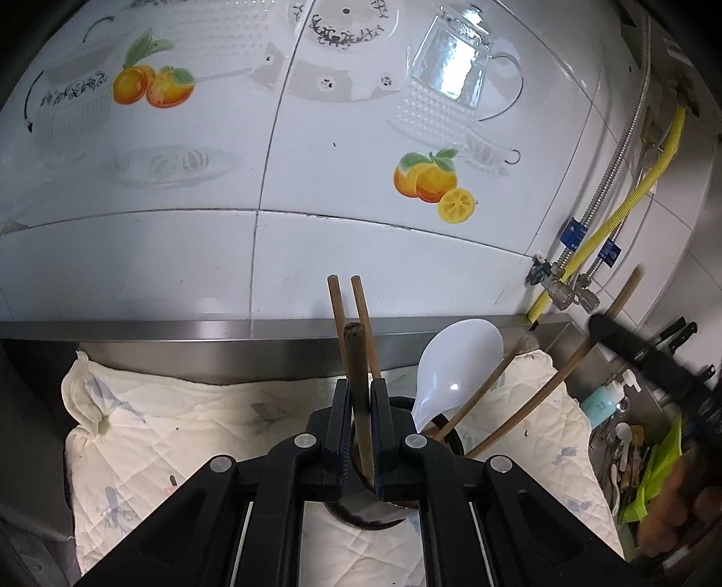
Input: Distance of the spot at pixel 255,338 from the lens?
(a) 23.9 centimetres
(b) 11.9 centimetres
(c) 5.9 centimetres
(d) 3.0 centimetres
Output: a
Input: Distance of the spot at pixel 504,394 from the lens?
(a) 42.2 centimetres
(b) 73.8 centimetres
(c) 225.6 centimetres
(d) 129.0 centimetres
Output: a
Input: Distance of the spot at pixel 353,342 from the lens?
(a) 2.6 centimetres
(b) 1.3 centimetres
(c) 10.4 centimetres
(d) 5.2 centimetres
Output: c
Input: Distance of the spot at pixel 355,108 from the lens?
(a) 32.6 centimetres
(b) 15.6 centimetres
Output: b
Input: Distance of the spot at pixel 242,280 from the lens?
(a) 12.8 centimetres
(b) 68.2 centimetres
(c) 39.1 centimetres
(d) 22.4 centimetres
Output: d
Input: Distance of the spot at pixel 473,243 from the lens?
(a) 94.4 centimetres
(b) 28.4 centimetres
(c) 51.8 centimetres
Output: b
